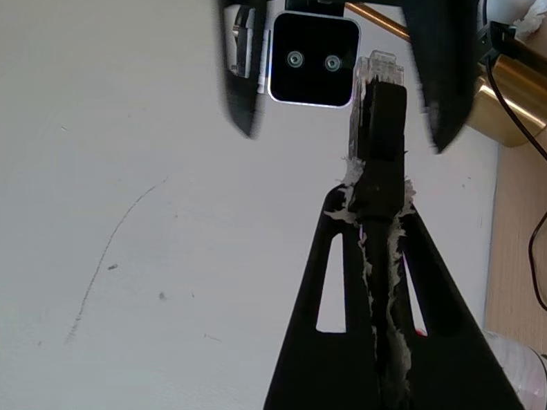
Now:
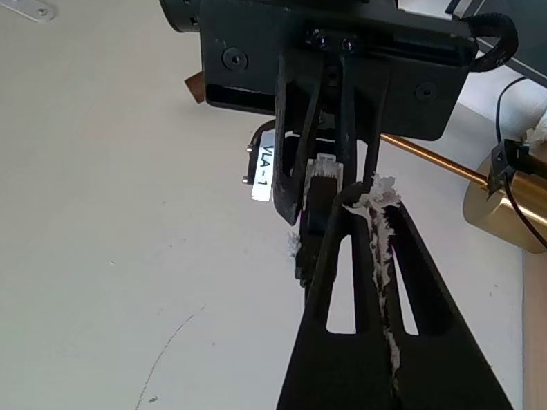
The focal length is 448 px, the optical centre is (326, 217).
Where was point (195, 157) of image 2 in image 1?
[153, 24]
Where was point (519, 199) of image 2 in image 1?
[501, 87]
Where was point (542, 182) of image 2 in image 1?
[525, 70]
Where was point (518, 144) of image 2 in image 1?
[505, 27]
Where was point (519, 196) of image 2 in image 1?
[501, 84]
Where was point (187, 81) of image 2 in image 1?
out of view
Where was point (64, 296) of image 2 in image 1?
[10, 162]
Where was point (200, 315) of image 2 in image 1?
[162, 188]
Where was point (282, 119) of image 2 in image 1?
moved
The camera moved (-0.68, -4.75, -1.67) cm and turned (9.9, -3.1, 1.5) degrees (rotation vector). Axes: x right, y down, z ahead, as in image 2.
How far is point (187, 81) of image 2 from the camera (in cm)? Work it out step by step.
Same point in image 1: out of view, so can't triangulate
Estimated depth ≈ 56.4 cm
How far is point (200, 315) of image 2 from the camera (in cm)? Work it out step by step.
Same point in image 1: (162, 188)
Lens distortion: small
With the camera's turn undone = (162, 188) rotated by (-9.9, 3.1, -1.5) degrees = (189, 269)
Parallax in y = 269 - 315 = -46 px
Pixels from centre = 269 - 217 = 52 px
Depth = (focal length × move down - pixels from centre × move ahead) / parallax = (448 × (-4.75) - 52 × (-1.67)) / (-46) = (-2128 - (-86.84)) / (-46) = -2041.16 / (-46) = 44.4 cm
